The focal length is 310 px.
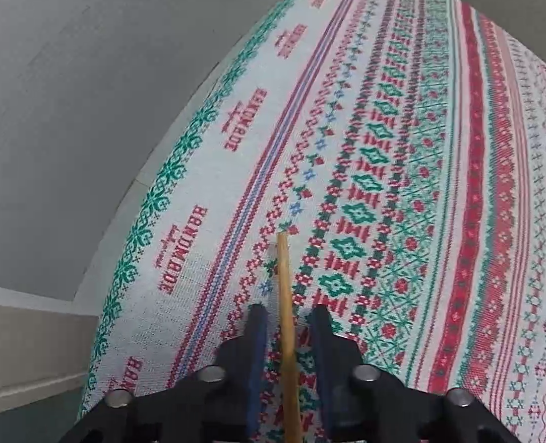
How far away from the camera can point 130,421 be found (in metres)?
0.06

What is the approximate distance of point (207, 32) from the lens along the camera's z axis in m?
0.43

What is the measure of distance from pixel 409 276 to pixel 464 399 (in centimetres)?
8.7

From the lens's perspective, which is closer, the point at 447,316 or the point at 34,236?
the point at 447,316

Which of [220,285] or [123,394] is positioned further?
[220,285]

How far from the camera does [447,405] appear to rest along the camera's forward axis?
0.06 m

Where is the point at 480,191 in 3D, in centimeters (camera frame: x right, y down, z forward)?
(13.3, -2.1, 16.7)

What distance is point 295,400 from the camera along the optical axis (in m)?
0.11

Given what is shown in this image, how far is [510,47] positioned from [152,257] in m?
0.41

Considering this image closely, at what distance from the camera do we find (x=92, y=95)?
27.2 cm

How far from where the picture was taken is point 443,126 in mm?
179

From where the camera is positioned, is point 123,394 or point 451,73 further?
point 451,73

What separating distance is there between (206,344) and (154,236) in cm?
5.4

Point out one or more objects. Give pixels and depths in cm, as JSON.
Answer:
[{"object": "patterned tablecloth", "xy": [477, 199], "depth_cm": 16.5}, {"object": "thin wooden stick", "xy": [284, 280], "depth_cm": 12.5}]

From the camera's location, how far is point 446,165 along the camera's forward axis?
0.17 m

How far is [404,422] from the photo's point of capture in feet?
0.19

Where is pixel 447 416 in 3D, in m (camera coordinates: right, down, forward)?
(0.045, 0.051, 0.060)

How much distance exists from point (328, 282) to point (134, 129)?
0.37 metres
